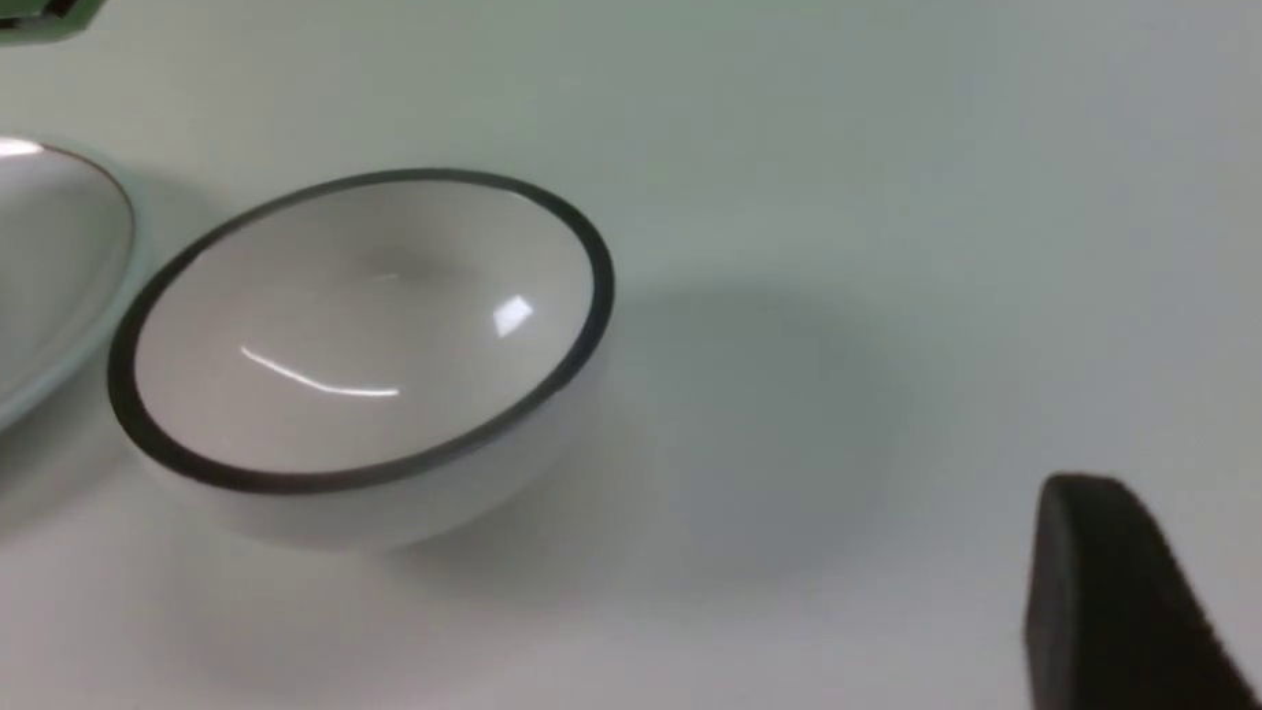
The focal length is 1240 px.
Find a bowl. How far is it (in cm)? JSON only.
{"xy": [354, 358], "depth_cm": 32.1}
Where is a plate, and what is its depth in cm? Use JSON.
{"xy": [25, 328], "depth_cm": 36.3}
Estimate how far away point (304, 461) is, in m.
0.29
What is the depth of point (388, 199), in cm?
33.2
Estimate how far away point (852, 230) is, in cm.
39.7
